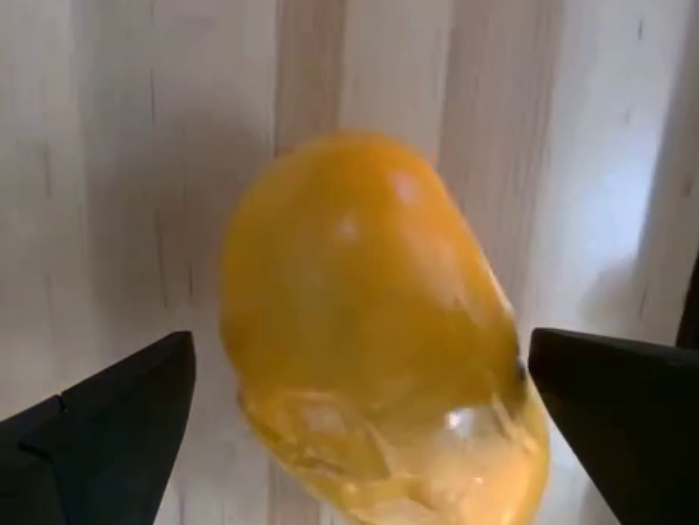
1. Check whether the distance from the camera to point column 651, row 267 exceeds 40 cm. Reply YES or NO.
NO
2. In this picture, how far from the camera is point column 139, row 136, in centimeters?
approx. 11.1 cm
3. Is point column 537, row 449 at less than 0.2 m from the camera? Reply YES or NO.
YES
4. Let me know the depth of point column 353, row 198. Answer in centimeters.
approx. 8.9 cm
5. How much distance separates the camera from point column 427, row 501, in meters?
approx. 0.095 m
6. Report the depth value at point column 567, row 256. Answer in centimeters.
approx. 15.5 cm
